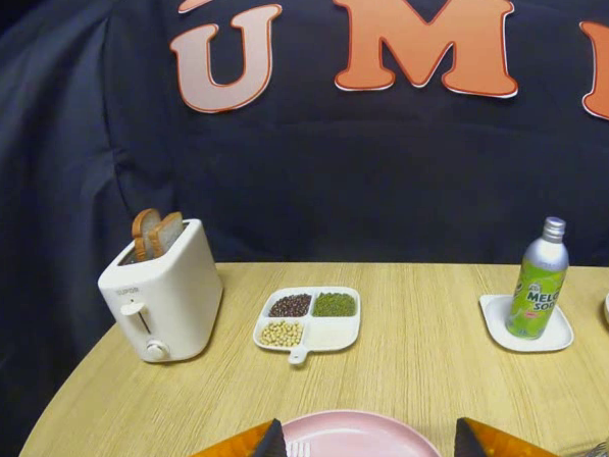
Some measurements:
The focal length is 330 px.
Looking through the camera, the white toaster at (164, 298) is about 389 millimeters away.
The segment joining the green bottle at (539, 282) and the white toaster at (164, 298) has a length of 464 millimeters.
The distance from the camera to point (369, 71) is 582 millimeters.
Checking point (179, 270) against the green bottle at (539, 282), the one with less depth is the green bottle at (539, 282).
